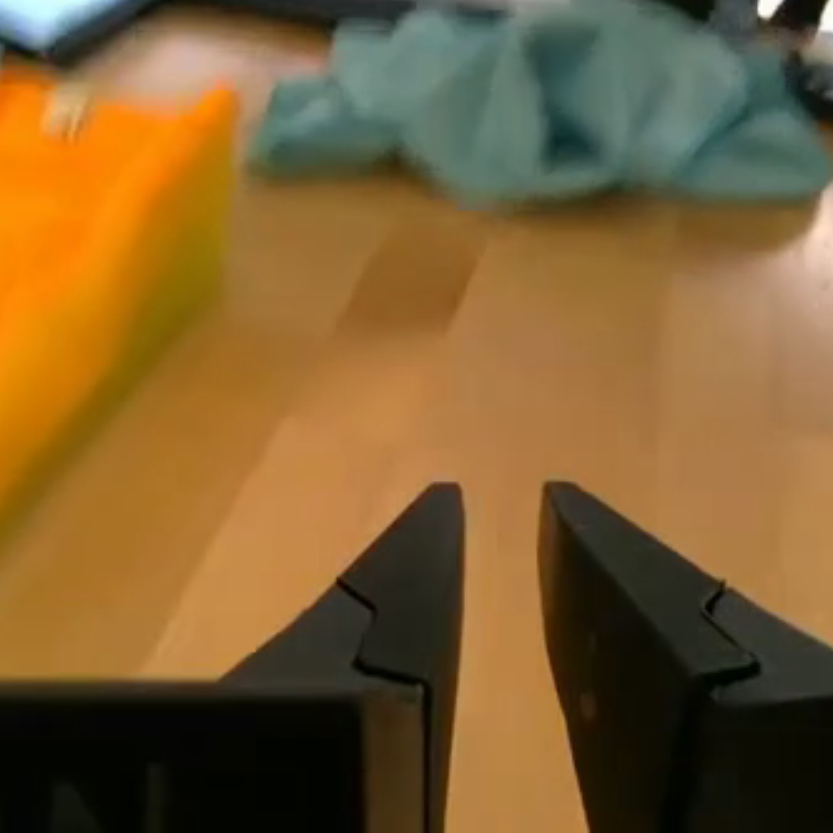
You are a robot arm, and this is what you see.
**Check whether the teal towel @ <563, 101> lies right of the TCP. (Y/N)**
Y

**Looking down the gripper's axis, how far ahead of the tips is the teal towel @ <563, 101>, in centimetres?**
About 35.6 centimeters

